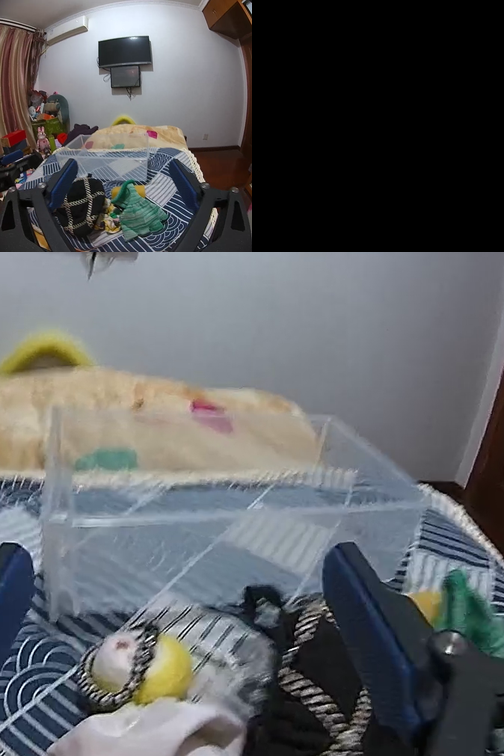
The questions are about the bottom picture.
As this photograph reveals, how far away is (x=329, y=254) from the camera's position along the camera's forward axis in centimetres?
158.4

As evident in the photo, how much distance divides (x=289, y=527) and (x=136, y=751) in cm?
15.9

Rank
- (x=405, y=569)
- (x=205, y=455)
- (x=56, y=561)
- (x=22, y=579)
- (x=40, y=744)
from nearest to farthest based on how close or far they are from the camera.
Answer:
1. (x=22, y=579)
2. (x=40, y=744)
3. (x=56, y=561)
4. (x=405, y=569)
5. (x=205, y=455)

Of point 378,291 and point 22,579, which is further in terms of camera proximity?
point 378,291

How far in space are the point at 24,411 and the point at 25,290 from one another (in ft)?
2.92

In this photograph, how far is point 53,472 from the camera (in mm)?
246

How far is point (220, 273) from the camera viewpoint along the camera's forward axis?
1485 mm

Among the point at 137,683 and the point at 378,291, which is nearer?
the point at 137,683

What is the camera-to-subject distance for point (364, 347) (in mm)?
1844

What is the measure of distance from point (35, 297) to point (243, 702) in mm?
1520

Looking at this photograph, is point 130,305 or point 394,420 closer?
point 130,305

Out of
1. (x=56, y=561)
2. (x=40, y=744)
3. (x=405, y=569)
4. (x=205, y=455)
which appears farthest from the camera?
(x=205, y=455)

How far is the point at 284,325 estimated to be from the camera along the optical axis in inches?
65.68

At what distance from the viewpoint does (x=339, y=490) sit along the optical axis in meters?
0.41

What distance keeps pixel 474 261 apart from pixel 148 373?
165.7 cm

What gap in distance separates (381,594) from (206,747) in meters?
0.11

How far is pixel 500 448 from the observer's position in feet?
7.09

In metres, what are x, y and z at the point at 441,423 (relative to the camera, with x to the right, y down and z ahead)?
(0.995, -0.380, 2.229)

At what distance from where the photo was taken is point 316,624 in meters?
0.20

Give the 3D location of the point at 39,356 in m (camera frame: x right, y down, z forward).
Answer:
(-0.720, -0.490, 1.388)

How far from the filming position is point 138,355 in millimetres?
1535

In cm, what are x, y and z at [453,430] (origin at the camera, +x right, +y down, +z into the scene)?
(108.4, -35.2, 228.2)

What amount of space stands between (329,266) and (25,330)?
117.1cm
